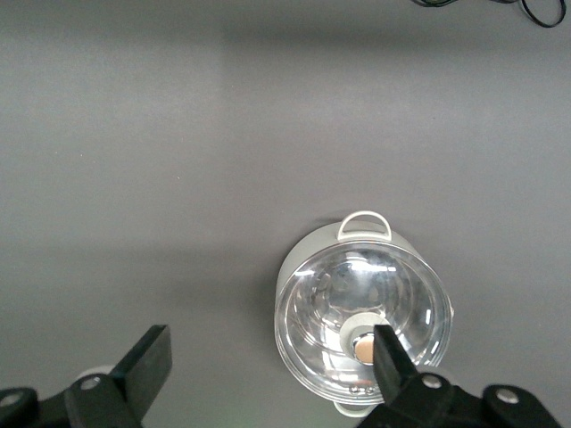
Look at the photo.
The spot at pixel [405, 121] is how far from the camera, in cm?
I'd estimate 54.5 cm.

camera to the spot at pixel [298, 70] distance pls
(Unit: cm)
About 53.6 cm from the camera.

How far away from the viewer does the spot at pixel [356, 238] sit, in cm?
It's 45.3 cm away.

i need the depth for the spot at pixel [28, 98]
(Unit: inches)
The depth is 21.8 in.

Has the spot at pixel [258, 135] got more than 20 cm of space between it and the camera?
yes

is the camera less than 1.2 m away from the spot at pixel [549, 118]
yes

